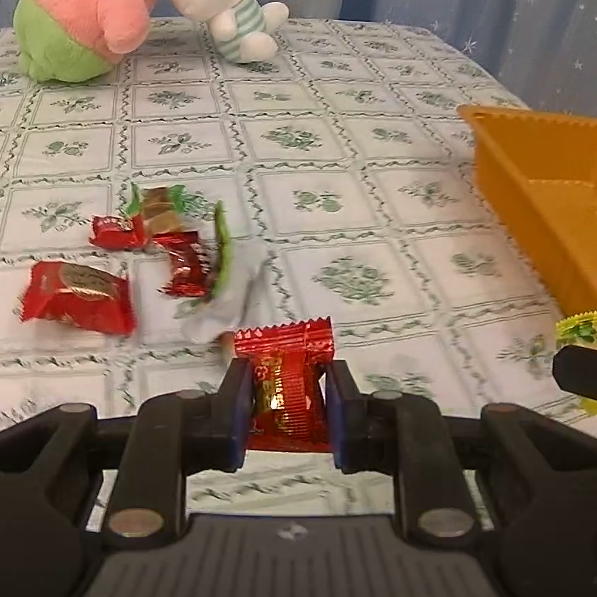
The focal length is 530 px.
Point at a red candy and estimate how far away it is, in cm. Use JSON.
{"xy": [86, 297], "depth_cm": 27.3}
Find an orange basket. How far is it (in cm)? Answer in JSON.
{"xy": [588, 205], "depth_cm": 46.2}
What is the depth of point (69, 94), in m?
0.493
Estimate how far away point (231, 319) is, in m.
0.291
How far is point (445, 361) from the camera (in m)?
0.304
